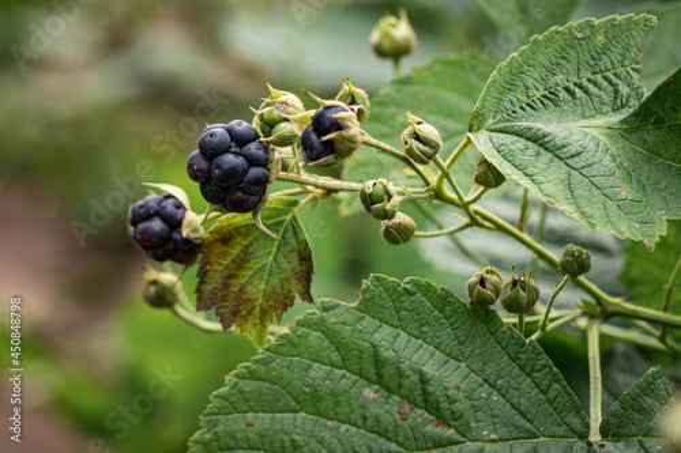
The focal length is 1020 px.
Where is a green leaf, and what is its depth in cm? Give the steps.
Position in the image: (397, 382)
Endpoints: (214, 393), (563, 380)
Size in the image = √((563 − 214)² + (393 − 380)²) = 349 px
Actual size ≈ 6.1 cm
Depth = focal length × actual size / size in the image = 1020 × 6.1 / 349 = 17.8 cm
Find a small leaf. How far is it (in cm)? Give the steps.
Position in the image: (255, 270)
Endpoints: (225, 328), (292, 199)
Size in the image = √((292 − 225)² + (328 − 199)²) = 145 px
Actual size ≈ 2.8 cm
Depth = focal length × actual size / size in the image = 1020 × 2.8 / 145 = 19.7 cm
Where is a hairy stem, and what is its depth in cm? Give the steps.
Position in the image: (594, 381)
Endpoints: (593, 320), (595, 441)
Size in the image = √((595 − 593)² + (441 − 320)²) = 121 px
Actual size ≈ 2.2 cm
Depth = focal length × actual size / size in the image = 1020 × 2.2 / 121 = 18.5 cm
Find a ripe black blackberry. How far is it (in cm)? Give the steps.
Position in the image: (230, 166)
Endpoints: (221, 124), (241, 211)
Size in the image = √((241 − 221)² + (211 − 124)²) = 89 px
Actual size ≈ 1.5 cm
Depth = focal length × actual size / size in the image = 1020 × 1.5 / 89 = 17.2 cm
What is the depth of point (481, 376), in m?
0.178
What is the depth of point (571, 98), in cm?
18.4
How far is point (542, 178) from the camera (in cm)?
17.6
